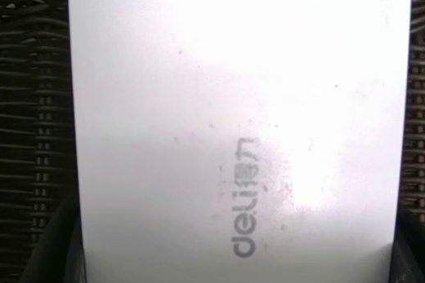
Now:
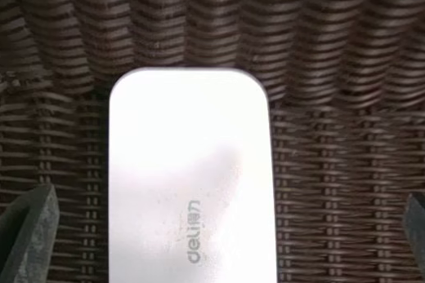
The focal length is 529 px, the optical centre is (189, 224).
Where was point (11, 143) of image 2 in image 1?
[6, 75]
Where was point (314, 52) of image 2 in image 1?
out of view
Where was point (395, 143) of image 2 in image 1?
out of view
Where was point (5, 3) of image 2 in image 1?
out of view
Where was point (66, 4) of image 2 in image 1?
out of view
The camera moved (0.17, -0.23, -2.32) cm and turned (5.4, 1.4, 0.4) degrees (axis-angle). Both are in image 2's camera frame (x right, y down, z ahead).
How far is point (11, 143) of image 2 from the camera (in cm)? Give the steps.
Same point in image 1: (6, 75)
Lens distortion: small
With the camera's turn undone = (6, 75) rotated by (-5.4, -1.4, -0.4) degrees = (-5, 128)
Shift in x = -5 - 11 = -16 px
Pixels from centre = -5 - 189 = -194 px
Depth = (focal length × move right - pixels from centre × move ahead) / shift = (529 × 0.17 - (-194) × (-2.32)) / (-16) = (89.93 - 450.08) / (-16) = -360.15 / (-16) = 22.5 cm
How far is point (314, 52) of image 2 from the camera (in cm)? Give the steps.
Same point in image 1: out of view, so can't triangulate
Estimated depth ≈ 20.4 cm
